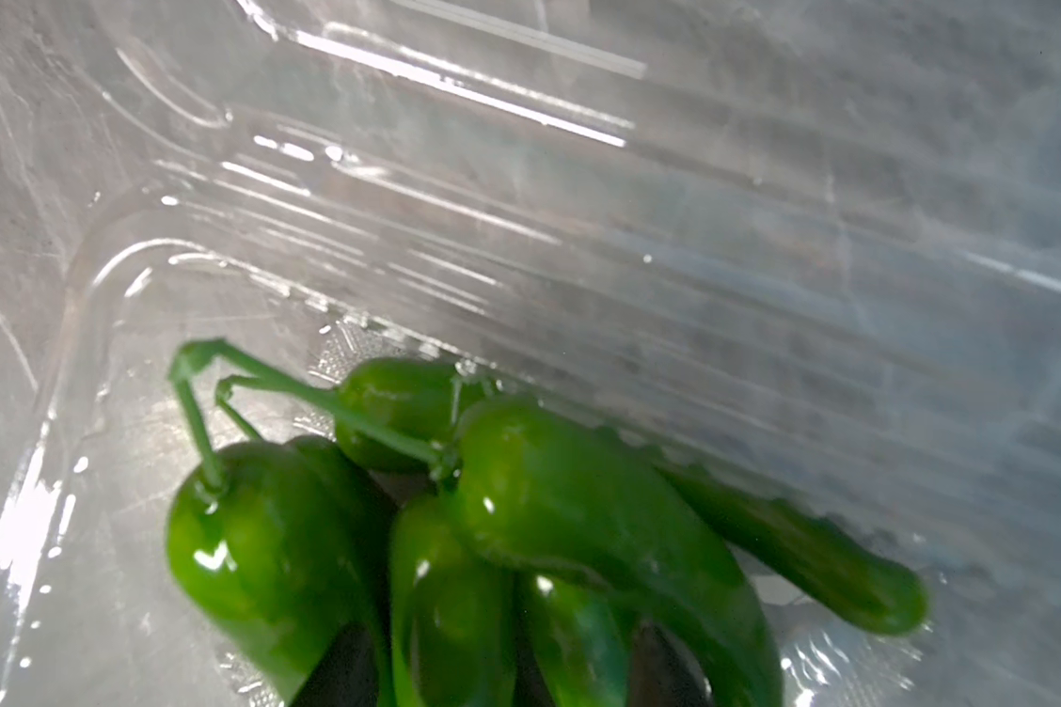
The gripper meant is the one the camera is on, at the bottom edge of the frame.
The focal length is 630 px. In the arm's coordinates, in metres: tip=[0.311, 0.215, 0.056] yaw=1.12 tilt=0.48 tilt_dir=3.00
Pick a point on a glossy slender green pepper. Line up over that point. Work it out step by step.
Glossy slender green pepper: at (451, 591)
Spot straight below the gripper: (508, 639)
Gap right in the image ≈ -0.009 m
Gap up in the image ≈ 0.007 m
Image right, in the arm's axes = (cos(yaw), sin(yaw)) = (cos(1.12), sin(1.12)) = (0.436, 0.900)
Image up, in the arm's axes = (-sin(yaw), cos(yaw)) = (-0.900, 0.436)
Move = gap right × image right + gap up × image up = -0.009 × (0.436, 0.900) + 0.007 × (-0.900, 0.436) = (-0.010, -0.005) m
New position = tip + move = (0.311, 0.215) + (-0.010, -0.005) = (0.301, 0.210) m
Length of the move = √((-0.010)² + (-0.005)²) = 0.011 m
Lined up before the move (within 0.02 m)? 0.011 < 0.02, so yes
